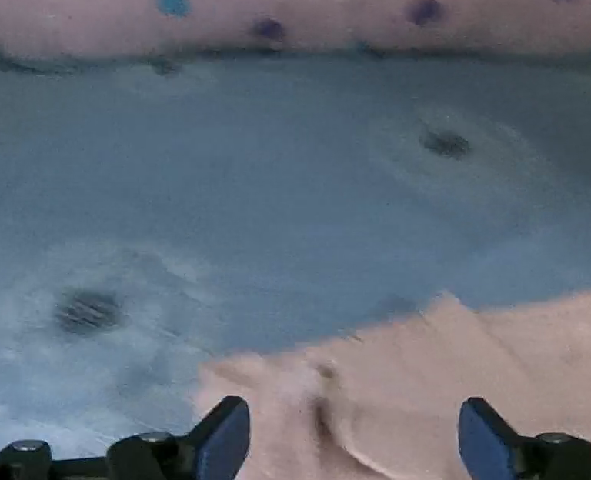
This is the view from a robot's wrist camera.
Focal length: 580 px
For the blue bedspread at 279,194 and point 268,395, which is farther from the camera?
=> The blue bedspread at 279,194.
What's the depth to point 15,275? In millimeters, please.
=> 381 mm.
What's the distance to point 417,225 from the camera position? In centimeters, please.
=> 43.1 cm.
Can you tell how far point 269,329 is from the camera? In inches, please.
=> 13.4 in.
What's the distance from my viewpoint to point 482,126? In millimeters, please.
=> 587 mm.
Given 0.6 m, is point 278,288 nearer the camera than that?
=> Yep.
